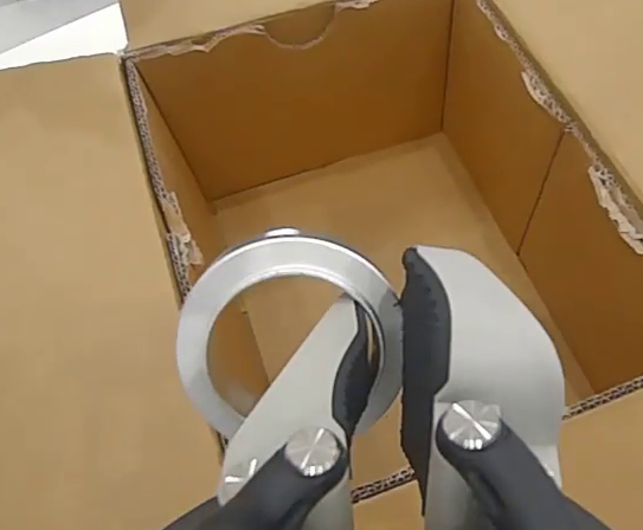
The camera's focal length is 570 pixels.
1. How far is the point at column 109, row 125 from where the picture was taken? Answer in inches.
Somewhere near 13.4 in.
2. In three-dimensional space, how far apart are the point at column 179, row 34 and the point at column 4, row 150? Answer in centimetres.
Looks like 12.5 cm.
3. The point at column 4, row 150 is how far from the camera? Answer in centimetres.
33.4 cm.
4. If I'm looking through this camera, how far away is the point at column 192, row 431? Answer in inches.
9.9 in or so.
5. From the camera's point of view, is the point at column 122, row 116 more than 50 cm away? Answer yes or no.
No
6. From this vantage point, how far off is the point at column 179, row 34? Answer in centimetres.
Looks like 37.9 cm.
